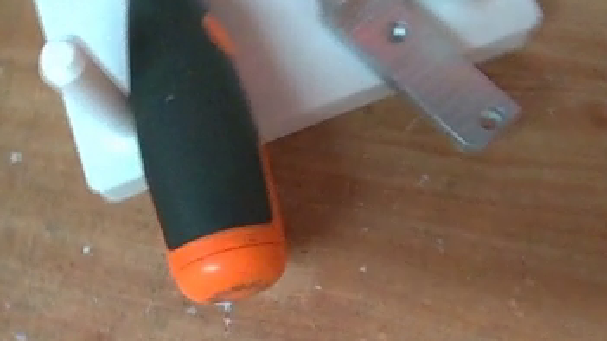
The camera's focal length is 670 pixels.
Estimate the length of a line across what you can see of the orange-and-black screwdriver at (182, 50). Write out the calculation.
Real size ≈ 3.1 cm
Edges: (130, 64), (227, 39)
Size in the image = √((227 − 130)² + (64 − 39)²) = 100 px
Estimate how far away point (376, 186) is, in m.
0.23
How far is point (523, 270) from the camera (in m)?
0.21
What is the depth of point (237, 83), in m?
0.20
